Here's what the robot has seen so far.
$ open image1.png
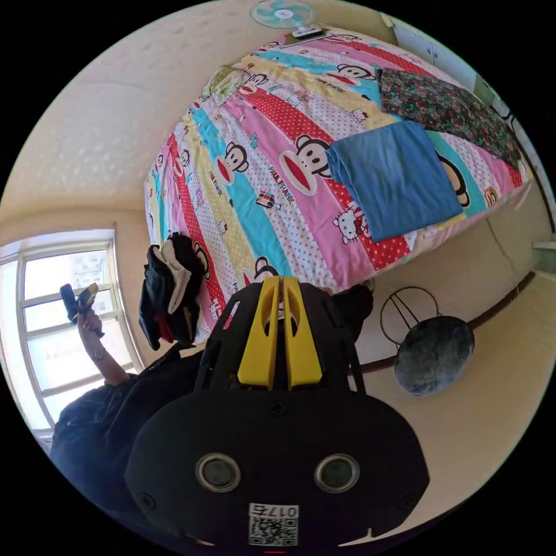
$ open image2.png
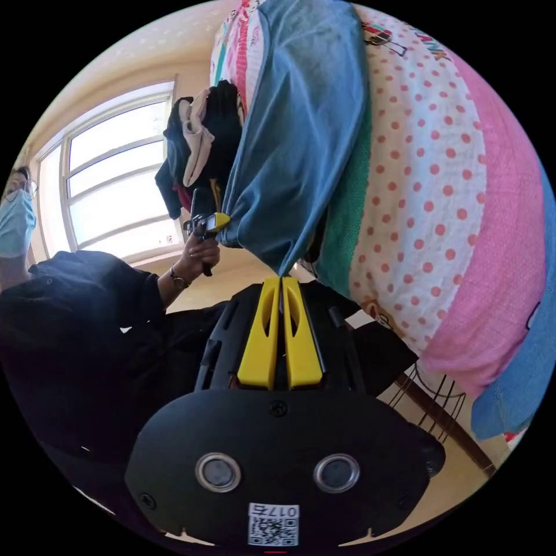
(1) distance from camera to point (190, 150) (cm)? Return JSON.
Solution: {"answer_cm": 41.6}
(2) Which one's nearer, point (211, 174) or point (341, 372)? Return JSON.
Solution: {"answer": "point (341, 372)"}
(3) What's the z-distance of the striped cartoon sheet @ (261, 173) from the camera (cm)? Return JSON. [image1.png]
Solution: {"answer_cm": 46.8}
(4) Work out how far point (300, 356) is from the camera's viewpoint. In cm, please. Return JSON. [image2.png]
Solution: {"answer_cm": 6.8}
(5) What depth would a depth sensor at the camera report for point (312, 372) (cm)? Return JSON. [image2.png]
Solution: {"answer_cm": 6.1}
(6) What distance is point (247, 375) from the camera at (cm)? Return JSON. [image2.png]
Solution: {"answer_cm": 6.0}
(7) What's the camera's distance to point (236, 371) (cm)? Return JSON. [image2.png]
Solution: {"answer_cm": 6.1}
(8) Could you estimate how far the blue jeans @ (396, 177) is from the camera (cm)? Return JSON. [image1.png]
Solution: {"answer_cm": 26.7}
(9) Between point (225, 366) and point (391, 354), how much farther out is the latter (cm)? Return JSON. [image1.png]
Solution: {"answer_cm": 80.2}
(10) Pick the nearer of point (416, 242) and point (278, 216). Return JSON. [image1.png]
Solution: {"answer": "point (416, 242)"}
